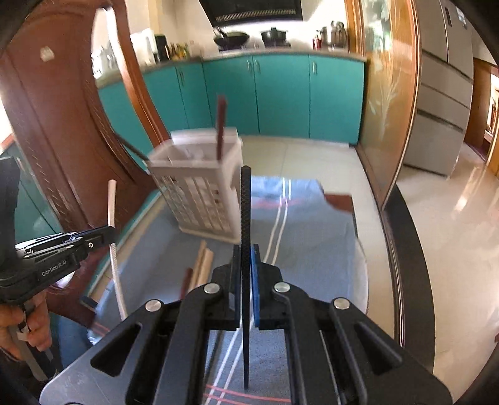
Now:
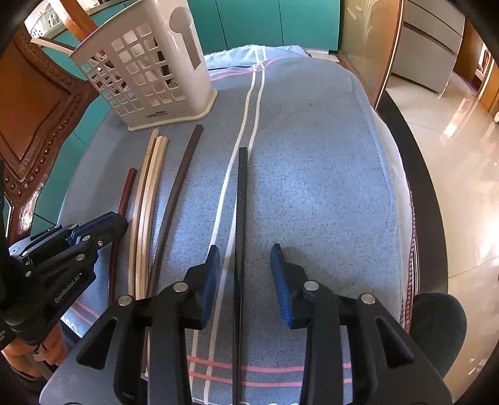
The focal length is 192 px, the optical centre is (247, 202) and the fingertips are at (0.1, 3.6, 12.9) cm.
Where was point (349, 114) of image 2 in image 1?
[338, 256]
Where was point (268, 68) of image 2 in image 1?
[290, 207]
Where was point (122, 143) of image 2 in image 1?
[174, 239]
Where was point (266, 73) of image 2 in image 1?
[288, 212]
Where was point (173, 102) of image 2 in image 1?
[221, 229]
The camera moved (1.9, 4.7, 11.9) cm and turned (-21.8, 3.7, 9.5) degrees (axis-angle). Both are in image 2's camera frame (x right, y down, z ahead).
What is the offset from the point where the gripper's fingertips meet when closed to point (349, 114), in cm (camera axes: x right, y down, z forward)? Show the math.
In image 1: (338, 256)
Lens distortion: too large to triangulate
Estimated depth ~ 16.0 cm
Right of the camera ~ 10.4 cm
Down from the camera ~ -9.0 cm
Offset = (right, down, depth) - fingertips = (10.4, -9.0, 16.0) - (0.1, 3.6, 12.9) = (10.3, -12.6, 3.1) cm
Would the fingertips close on that exact spot? no
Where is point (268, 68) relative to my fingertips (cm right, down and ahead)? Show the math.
In image 1: (290, 207)
Lens distortion: too large to triangulate
Estimated depth ~ 21.6 cm
Right of the camera ~ 2.9 cm
Down from the camera ~ -18.6 cm
Offset = (right, down, depth) - fingertips = (2.9, -18.6, 21.6) - (0.1, 3.6, 12.9) = (2.8, -22.2, 8.7) cm
Would the fingertips close on that exact spot? no
